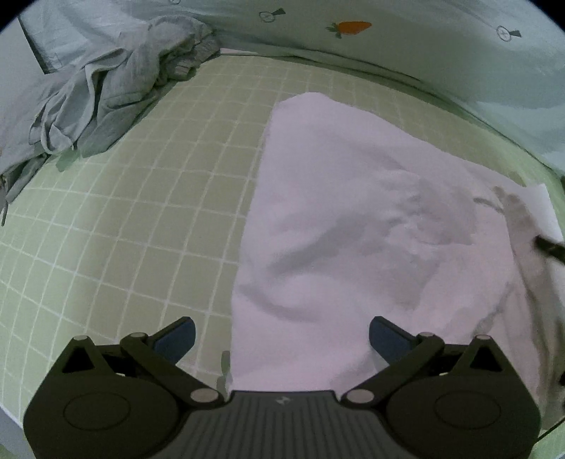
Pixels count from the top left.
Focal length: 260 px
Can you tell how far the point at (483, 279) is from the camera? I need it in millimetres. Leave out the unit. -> 167
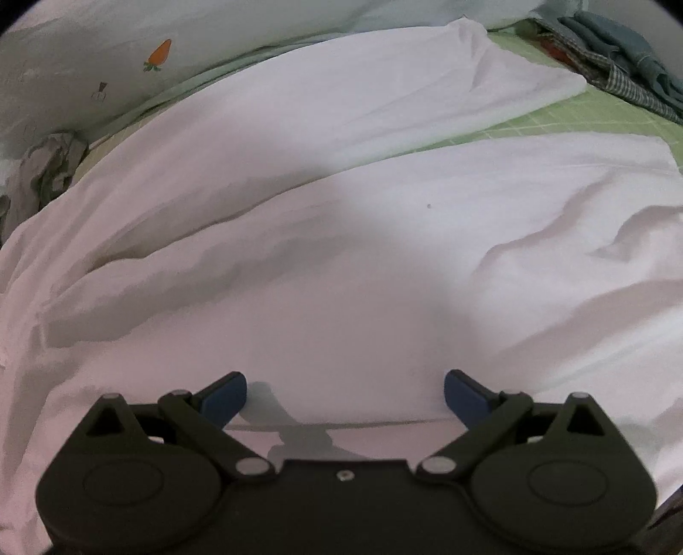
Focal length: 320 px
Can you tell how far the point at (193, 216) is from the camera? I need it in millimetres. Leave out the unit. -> 235
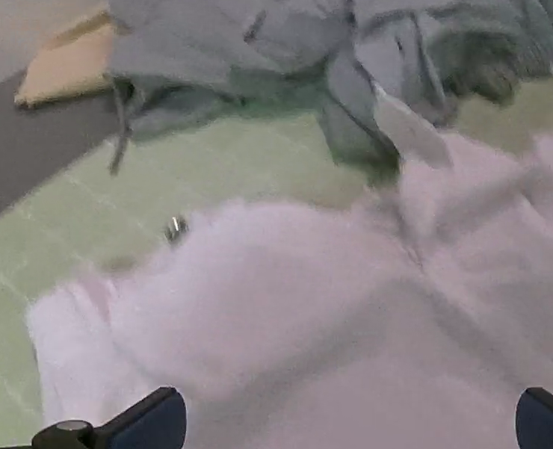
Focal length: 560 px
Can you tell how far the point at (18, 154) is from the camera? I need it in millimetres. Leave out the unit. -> 445
